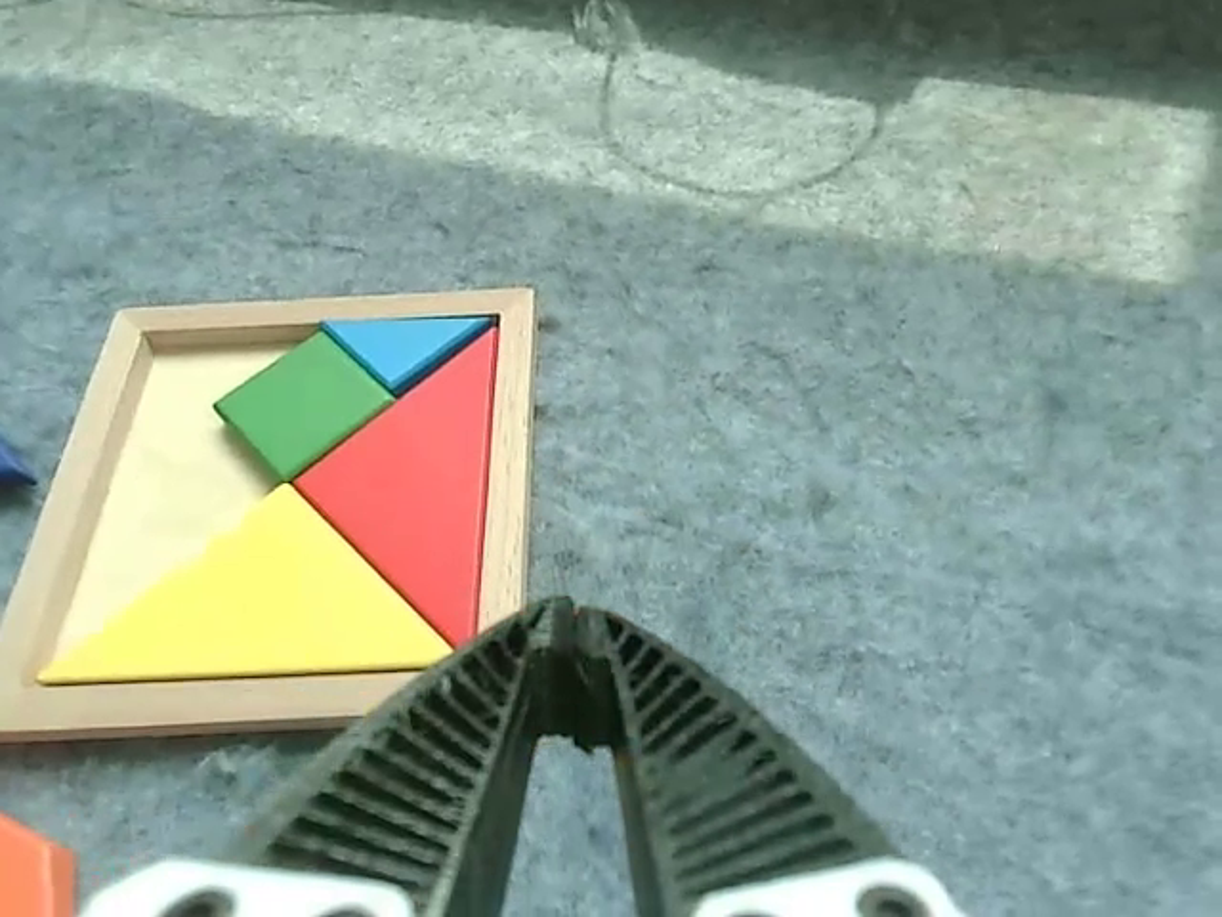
1. With pixel columns counted from the left edge, is the green square's column minus the centre column negative or positive?
A. positive
B. negative
B
2. Zoomed in at the bottom of this image and scrolling up, which of the blue triangle seen at (396, 352) or the yellow triangle seen at (277, 600) comes into view first?
A. the yellow triangle
B. the blue triangle
A
3. Suppose the picture is rotated 270 degrees clockwise. Is the yellow triangle seen at (277, 600) then in the top or bottom half?
A. bottom
B. top
A
